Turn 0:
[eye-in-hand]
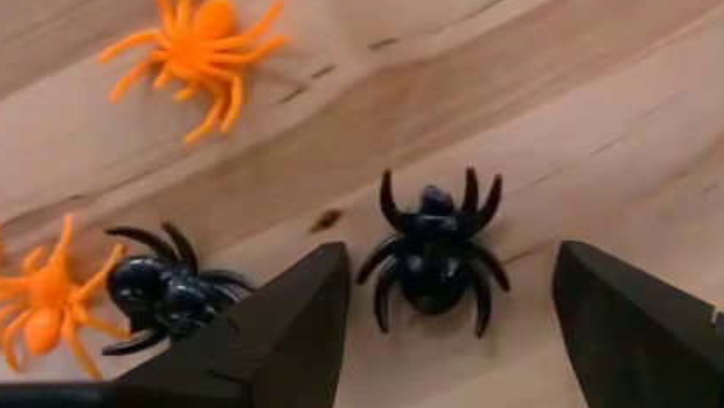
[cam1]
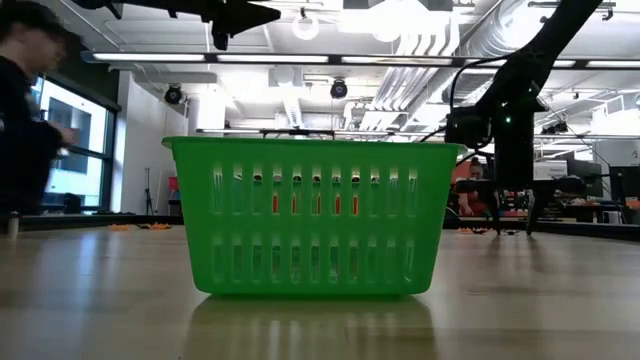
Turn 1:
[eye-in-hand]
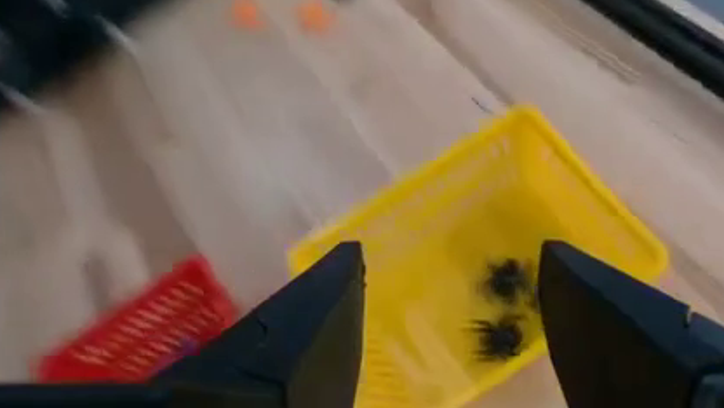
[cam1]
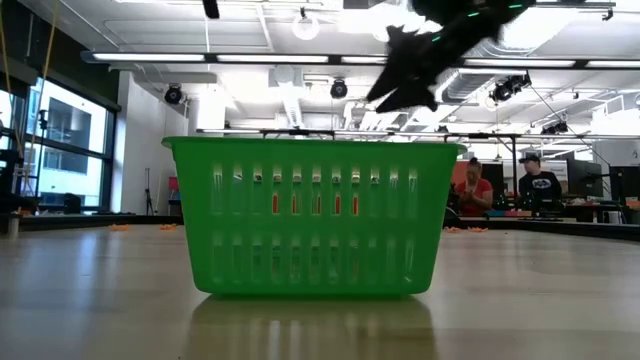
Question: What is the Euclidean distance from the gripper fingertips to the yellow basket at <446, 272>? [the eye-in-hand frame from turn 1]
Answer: Estimated at 21.9 centimeters.

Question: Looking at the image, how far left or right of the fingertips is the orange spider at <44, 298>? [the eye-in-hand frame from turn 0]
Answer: About 7.9 centimeters left.

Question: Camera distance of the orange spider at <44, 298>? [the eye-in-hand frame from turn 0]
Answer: The depth is 10.6 centimeters.

